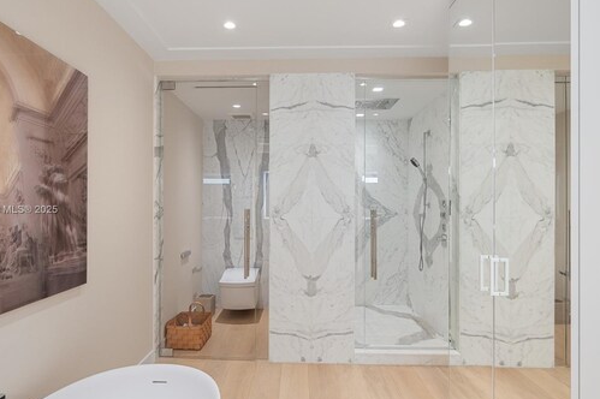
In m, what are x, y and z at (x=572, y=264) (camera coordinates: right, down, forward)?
(0.93, 0.23, 1.24)

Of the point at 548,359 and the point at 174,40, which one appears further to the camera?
the point at 174,40

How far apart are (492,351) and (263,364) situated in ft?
6.35

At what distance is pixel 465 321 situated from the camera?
202 centimetres

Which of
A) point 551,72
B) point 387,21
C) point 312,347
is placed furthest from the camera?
point 312,347

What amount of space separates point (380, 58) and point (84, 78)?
234cm

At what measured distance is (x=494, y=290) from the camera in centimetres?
170

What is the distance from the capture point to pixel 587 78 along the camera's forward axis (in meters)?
1.22

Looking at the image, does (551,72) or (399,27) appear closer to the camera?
(551,72)

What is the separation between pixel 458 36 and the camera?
222 centimetres

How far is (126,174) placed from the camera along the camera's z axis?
2.57m

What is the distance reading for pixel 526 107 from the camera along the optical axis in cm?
153

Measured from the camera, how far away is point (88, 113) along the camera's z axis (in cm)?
204

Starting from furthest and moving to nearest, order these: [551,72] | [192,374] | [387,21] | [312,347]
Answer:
1. [312,347]
2. [387,21]
3. [192,374]
4. [551,72]

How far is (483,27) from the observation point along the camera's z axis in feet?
6.21

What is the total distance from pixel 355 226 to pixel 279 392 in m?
1.47

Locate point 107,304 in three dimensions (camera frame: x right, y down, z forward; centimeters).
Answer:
(-126, 69, 225)

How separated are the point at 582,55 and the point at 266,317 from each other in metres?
2.78

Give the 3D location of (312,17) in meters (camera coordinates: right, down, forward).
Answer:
(0.08, -1.25, 2.49)

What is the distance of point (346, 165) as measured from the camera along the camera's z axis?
10.4ft

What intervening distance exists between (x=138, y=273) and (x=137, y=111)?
50.7 inches

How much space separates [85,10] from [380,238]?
288 cm

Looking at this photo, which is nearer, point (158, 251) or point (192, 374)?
point (192, 374)
